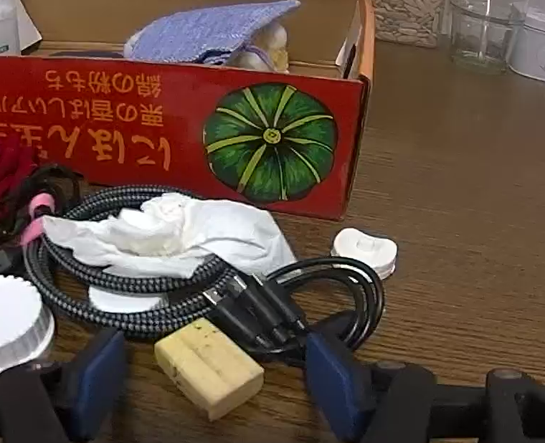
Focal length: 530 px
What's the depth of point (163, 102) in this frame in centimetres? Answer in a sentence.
It's roughly 22.8 centimetres from the lens.
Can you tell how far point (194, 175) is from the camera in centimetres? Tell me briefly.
Roughly 24.9 centimetres.
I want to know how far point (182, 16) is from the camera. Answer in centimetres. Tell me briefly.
34.5 centimetres.
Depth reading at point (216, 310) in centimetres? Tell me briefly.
About 18.3 centimetres.
